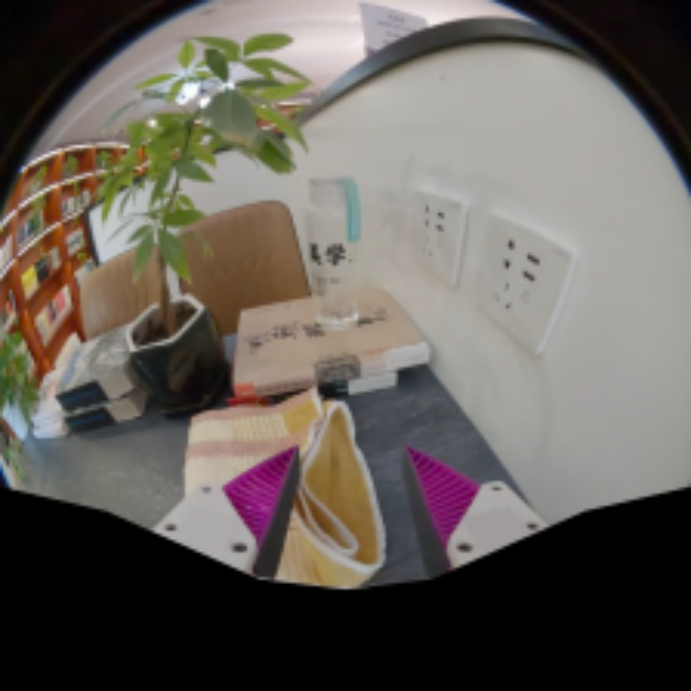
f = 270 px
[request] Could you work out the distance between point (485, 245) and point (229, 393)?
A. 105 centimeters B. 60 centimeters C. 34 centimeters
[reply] C
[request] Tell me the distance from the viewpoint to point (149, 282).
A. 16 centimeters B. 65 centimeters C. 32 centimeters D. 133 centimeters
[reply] B
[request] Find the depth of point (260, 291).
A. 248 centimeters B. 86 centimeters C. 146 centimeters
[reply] B
